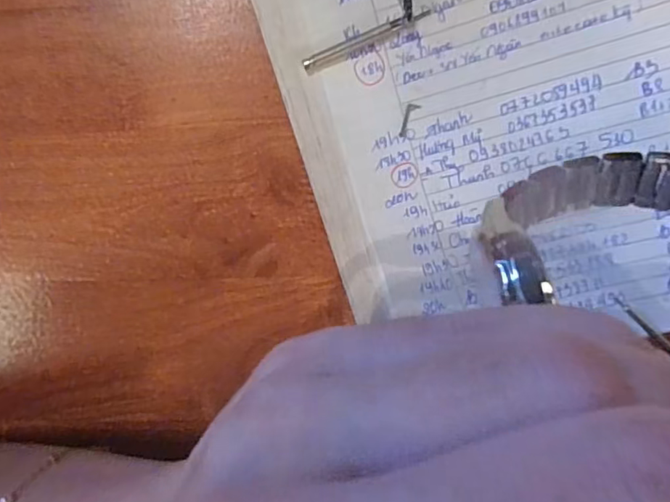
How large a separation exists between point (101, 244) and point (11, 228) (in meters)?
0.04

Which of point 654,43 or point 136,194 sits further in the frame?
point 136,194

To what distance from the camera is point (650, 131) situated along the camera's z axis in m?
0.19

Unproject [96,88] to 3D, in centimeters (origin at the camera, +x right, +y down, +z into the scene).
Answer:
(-9.7, -6.6, 19.5)

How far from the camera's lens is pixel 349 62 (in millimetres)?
190

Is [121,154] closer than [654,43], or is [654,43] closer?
[654,43]

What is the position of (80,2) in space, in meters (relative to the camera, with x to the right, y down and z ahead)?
(-0.102, -0.100, 0.190)

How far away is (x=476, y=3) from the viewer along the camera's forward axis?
183 mm

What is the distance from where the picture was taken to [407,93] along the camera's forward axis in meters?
0.19

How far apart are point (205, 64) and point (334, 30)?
52mm

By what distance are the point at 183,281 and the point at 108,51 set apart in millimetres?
99

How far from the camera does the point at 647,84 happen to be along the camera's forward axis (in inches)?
7.26

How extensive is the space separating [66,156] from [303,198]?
3.94 inches

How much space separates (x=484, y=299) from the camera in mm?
200

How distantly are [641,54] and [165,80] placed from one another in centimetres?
16.9

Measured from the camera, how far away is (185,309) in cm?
21.2

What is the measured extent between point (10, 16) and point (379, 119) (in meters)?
0.15

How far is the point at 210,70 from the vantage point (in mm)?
195

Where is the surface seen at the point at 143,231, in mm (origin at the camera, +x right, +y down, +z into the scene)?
(-79, -8, 207)

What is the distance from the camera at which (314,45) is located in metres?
0.19

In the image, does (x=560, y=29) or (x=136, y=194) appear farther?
(x=136, y=194)
